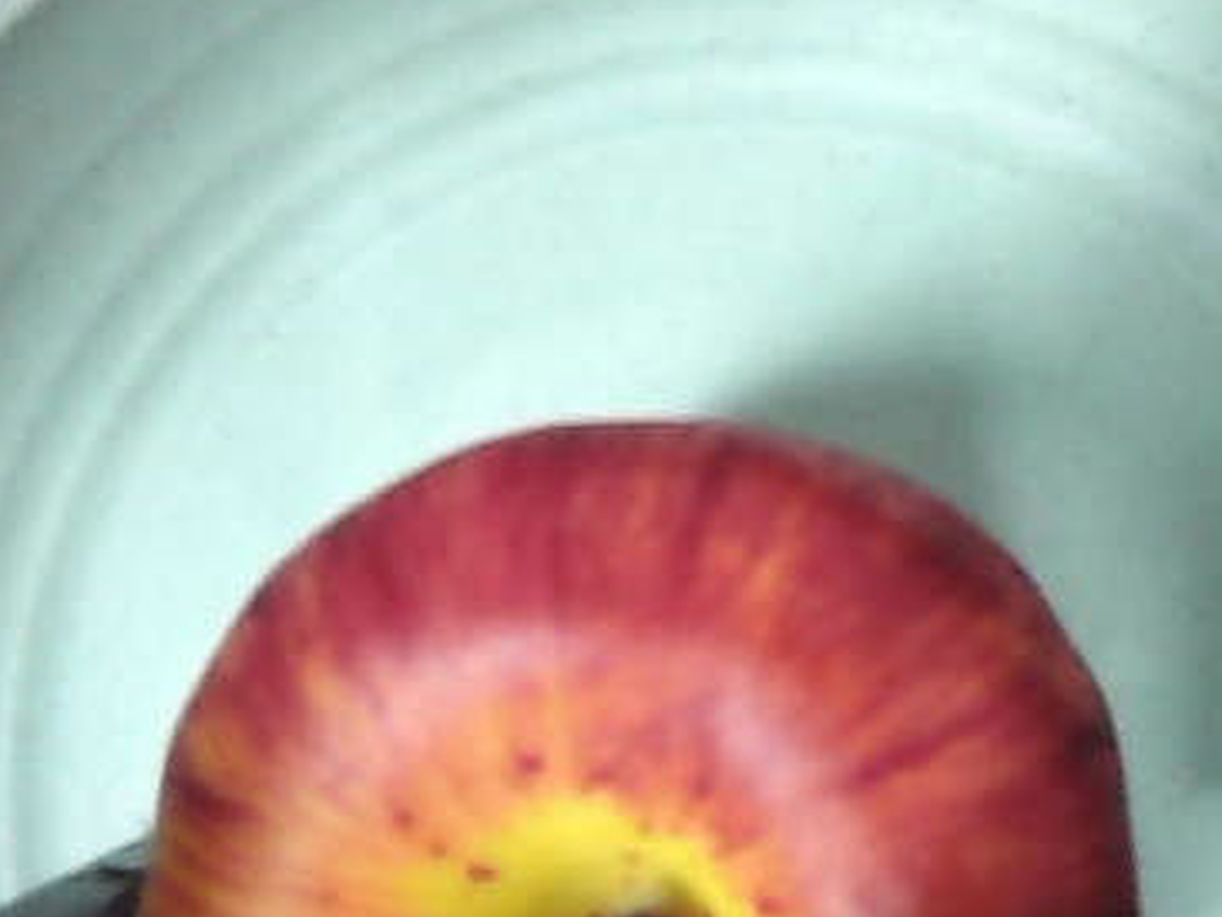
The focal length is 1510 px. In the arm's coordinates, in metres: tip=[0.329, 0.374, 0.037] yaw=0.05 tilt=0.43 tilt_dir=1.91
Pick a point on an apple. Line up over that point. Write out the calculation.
Apple: at (636, 908)
Spot straight below the gripper: (740, 862)
Offset right in the image ~ -0.001 m
Offset up in the image ~ 0.004 m
Image right, in the arm's axes = (cos(yaw), sin(yaw)) = (cos(0.05), sin(0.05)) = (0.999, 0.050)
Image up, in the arm's axes = (-sin(yaw), cos(yaw)) = (-0.050, 0.999)
Move = offset right * image right + offset up * image up = -0.001 * (0.999, 0.050) + 0.004 * (-0.050, 0.999) = (-0.001, 0.004) m
Target = tip + move = (0.329, 0.374) + (-0.001, 0.004) = (0.328, 0.378) m
Distance to move = sqrt((-0.001)**2 + 0.004**2) = 0.004 m
Lined up before the move (within 0.02 m)? 0.004 < 0.02, so yes
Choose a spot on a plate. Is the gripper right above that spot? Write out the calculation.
Plate: at (1086, 146)
Spot straight below the gripper: (740, 862)
Offset right in the image ~ 0.029 m
Offset up in the image ~ 0.065 m
Image right, in the arm's axes = (cos(yaw), sin(yaw)) = (cos(0.05), sin(0.05)) = (0.999, 0.050)
Image up, in the arm's axes = (-sin(yaw), cos(yaw)) = (-0.050, 0.999)
Move = offset right * image right + offset up * image up = 0.029 * (0.999, 0.050) + 0.065 * (-0.050, 0.999) = (0.026, 0.066) m
Target = tip + move = (0.329, 0.374) + (0.026, 0.066) = (0.355, 0.440) m
Distance to move = sqrt(0.026**2 + 0.066**2) = 0.071 m
Lined up (within 0.02 m)? 0.071 >= 0.02, so no
